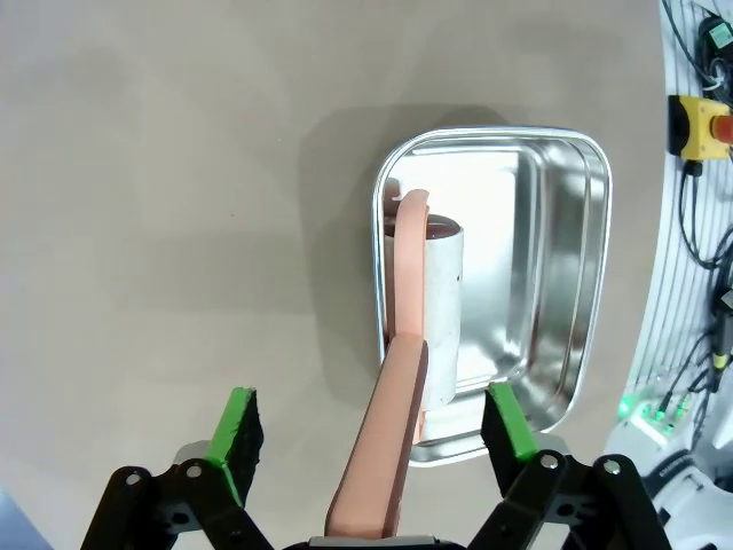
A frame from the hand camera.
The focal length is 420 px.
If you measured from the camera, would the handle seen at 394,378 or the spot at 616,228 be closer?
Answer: the handle seen at 394,378
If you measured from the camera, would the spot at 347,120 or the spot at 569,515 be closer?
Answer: the spot at 569,515
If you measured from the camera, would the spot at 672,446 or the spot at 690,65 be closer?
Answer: the spot at 690,65
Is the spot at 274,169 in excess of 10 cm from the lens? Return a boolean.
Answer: true
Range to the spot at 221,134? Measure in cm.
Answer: 19.4 cm
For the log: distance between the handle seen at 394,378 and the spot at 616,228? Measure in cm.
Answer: 21.8 cm
